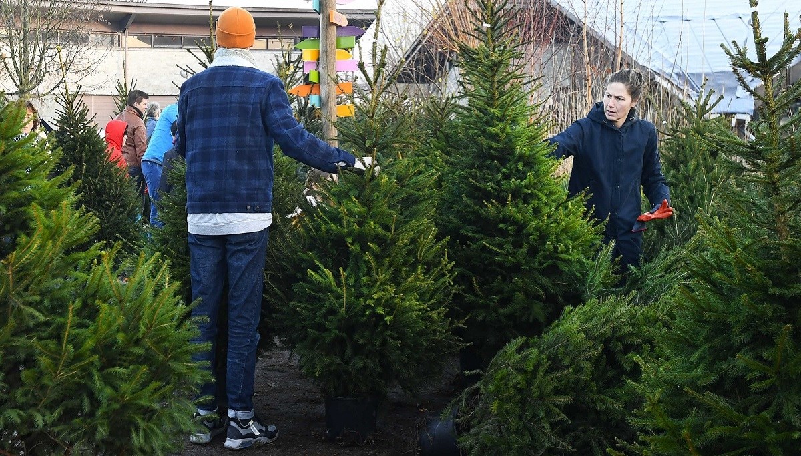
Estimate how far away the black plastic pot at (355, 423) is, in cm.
451.2
